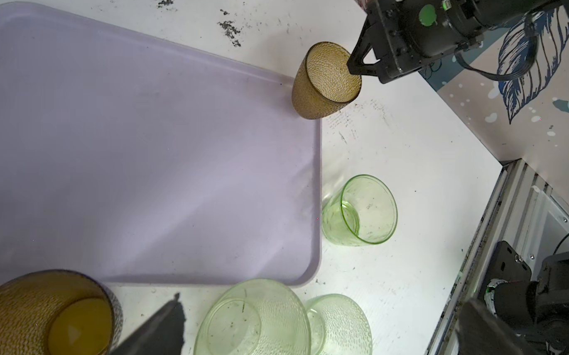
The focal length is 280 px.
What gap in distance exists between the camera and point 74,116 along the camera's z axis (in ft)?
1.069

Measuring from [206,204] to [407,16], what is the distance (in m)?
0.271

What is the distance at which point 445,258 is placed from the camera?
0.406 metres

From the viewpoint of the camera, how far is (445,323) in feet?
1.230

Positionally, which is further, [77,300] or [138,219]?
[138,219]

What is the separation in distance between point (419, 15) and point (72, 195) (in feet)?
1.166

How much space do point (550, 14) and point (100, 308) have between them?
67.2 centimetres

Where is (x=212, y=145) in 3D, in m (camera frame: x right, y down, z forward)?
(-0.086, -0.039, 0.357)

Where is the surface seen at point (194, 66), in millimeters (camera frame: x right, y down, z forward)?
(-118, -140, 383)

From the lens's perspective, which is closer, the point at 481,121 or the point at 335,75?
the point at 335,75

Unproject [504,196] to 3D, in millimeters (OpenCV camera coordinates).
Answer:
(423, 35, 493)

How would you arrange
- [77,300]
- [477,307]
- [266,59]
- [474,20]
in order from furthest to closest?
[266,59], [77,300], [474,20], [477,307]

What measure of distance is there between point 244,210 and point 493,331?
288mm

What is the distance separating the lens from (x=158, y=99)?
0.356 metres

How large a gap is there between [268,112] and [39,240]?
261 millimetres

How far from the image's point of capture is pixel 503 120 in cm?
51.6

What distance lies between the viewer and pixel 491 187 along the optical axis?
0.483 metres

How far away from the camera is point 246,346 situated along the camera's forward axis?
20.3 cm

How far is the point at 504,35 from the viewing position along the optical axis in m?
0.427

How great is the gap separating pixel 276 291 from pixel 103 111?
27.0cm

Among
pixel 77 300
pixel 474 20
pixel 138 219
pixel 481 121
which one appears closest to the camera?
pixel 474 20

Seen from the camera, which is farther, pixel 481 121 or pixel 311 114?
pixel 481 121

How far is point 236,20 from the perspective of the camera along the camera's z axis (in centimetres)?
43.2
